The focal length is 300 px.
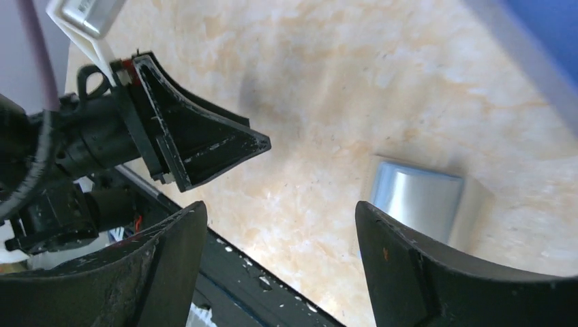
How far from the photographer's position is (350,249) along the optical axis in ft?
0.985

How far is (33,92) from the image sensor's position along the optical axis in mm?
551

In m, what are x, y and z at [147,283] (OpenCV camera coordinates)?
(-0.040, 0.033, 0.082)

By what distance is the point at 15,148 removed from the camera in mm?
177

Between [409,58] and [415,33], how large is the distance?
0.021 metres

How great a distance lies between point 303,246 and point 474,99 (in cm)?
21.6

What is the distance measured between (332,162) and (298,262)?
0.122 metres

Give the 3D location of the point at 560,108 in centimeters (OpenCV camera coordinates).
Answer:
(19.6, -4.1, 21.0)

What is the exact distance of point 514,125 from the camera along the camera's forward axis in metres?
0.224

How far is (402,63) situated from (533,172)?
134 millimetres

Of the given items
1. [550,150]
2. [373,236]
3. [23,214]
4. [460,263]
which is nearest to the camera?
[460,263]

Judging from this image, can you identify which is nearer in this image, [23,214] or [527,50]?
[527,50]

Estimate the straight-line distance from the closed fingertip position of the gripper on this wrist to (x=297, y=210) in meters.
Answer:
0.180

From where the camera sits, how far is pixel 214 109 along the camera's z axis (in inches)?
11.77

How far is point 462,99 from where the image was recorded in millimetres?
239

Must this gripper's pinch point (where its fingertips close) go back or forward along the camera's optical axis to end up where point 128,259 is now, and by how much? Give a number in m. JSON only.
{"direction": "back", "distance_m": 0.074}

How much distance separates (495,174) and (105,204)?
18.12 inches

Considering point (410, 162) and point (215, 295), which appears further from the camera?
point (215, 295)

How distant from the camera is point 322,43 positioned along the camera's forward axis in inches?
11.47

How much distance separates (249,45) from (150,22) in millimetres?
177

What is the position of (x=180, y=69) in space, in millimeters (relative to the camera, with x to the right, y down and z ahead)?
(-145, -127, 389)

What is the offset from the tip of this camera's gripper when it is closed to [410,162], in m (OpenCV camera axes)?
(0.113, -0.023, 0.115)

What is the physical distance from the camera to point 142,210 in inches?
17.54

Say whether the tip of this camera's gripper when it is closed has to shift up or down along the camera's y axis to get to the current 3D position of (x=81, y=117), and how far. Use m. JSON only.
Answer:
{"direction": "up", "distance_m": 0.055}

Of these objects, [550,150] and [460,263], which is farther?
[550,150]

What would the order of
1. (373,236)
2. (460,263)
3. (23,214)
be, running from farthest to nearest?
1. (23,214)
2. (373,236)
3. (460,263)

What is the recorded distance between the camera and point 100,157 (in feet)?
0.726
